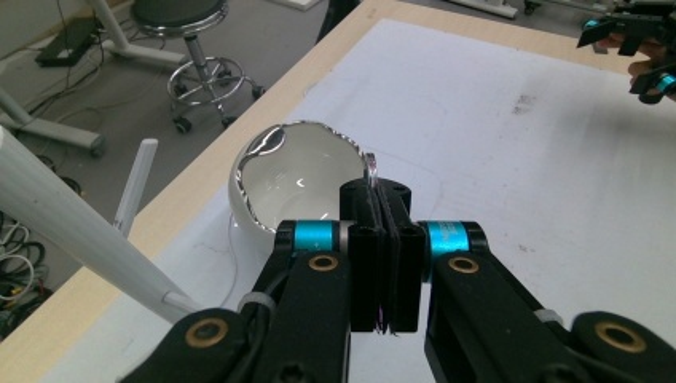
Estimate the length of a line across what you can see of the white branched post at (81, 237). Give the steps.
Actual span ≈ 1.9 cm
Edges: (68, 253), (101, 217)
Span in the image = sqrt((101 - 68)^2 + (253 - 217)^2) = 49 px
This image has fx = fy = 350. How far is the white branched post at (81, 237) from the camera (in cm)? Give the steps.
Distance from the camera = focal length * actual span / span in the image = 350 * 1.9 / 49 = 13.6 cm
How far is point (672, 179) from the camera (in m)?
0.414
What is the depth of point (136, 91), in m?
1.588
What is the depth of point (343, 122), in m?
0.488
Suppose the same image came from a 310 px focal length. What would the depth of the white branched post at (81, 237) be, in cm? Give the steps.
Distance from the camera = focal length * actual span / span in the image = 310 * 1.9 / 49 = 12.0 cm
